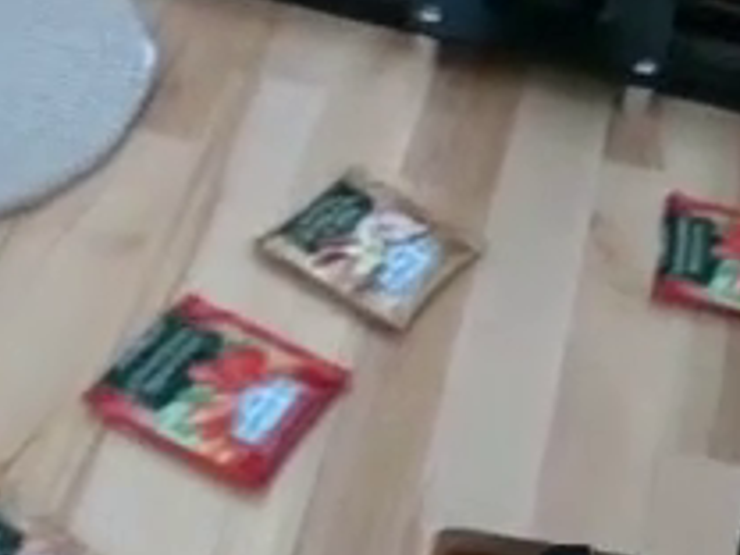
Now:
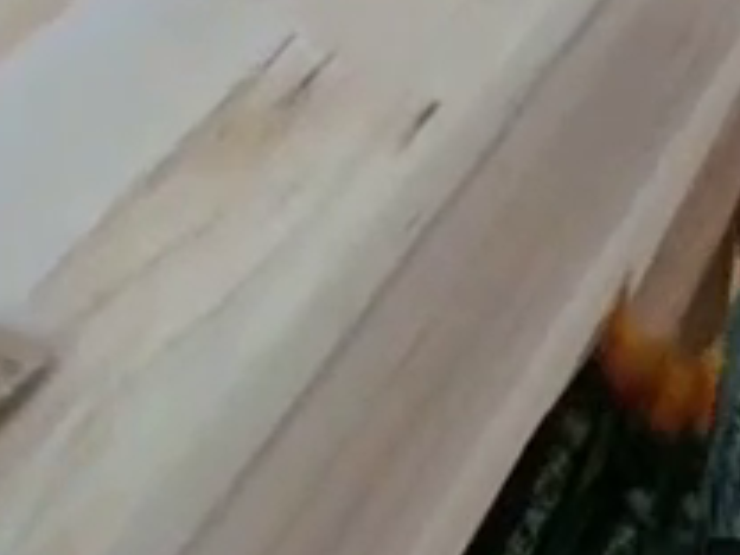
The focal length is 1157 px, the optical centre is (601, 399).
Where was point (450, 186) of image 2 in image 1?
out of view
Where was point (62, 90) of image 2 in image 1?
out of view
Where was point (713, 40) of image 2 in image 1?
out of view
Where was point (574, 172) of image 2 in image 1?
out of view
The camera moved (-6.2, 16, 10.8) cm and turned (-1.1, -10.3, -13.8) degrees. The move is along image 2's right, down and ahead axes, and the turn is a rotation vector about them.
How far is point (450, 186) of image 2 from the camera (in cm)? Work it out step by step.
Same point in image 1: out of view, so can't triangulate
Estimated depth ≈ 24.6 cm
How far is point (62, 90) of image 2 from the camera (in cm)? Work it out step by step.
Same point in image 1: out of view, so can't triangulate
Estimated depth ≈ 23.9 cm
